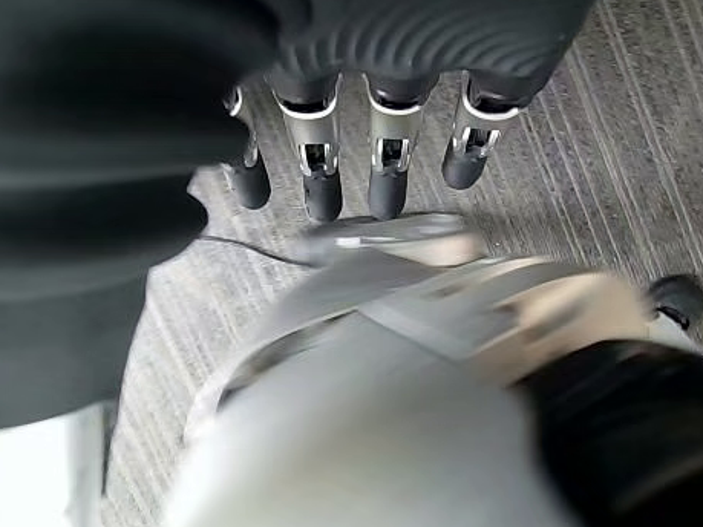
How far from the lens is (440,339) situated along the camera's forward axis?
0.155m

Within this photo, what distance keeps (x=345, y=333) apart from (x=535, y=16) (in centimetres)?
12.0

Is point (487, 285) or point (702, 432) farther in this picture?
point (487, 285)

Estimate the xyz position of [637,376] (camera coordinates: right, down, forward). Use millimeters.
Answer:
(73, 29, 123)

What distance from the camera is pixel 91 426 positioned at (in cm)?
7.4

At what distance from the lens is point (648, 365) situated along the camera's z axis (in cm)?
12.7

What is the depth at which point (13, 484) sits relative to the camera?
0.221ft

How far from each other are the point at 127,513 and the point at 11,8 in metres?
1.035

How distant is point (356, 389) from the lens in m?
0.141

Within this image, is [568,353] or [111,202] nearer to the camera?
[111,202]

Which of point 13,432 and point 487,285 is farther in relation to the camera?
point 487,285

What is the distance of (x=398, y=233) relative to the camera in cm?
66.9

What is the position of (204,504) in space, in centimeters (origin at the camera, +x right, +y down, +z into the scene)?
(-3.9, 6.5, 12.8)

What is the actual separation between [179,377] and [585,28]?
0.761m

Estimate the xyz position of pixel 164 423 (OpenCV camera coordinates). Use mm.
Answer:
(-321, 276, 823)

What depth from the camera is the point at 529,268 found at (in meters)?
0.199

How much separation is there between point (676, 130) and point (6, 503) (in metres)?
0.691

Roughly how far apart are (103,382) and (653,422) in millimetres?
111

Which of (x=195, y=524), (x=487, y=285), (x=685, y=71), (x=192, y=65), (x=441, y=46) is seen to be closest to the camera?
(x=192, y=65)

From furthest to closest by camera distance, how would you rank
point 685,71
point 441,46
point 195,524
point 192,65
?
point 685,71 > point 195,524 > point 441,46 > point 192,65

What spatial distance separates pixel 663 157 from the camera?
584mm

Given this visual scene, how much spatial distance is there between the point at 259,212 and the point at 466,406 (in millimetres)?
624

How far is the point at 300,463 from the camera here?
123 mm
